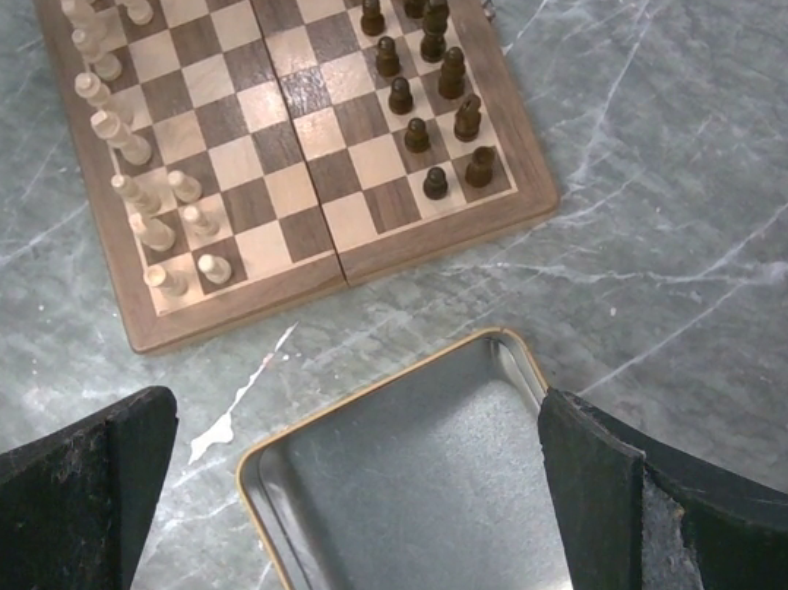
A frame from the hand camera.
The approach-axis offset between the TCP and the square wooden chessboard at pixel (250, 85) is 30.8 cm.
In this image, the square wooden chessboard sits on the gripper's left.
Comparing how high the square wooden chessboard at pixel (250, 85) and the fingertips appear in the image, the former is higher.
